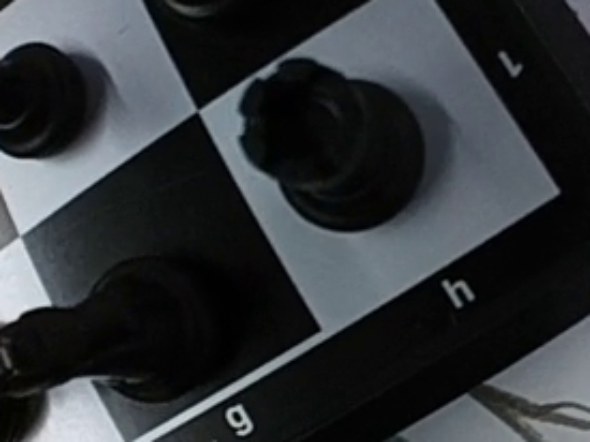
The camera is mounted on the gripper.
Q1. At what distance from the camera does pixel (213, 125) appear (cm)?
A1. ~9.2cm

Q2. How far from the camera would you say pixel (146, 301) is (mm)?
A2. ~83mm

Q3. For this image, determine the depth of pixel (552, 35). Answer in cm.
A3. ~8.2cm

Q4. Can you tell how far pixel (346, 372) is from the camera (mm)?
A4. ~86mm

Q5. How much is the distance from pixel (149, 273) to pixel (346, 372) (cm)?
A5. ~2.6cm

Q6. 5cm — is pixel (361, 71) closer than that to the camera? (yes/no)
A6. no

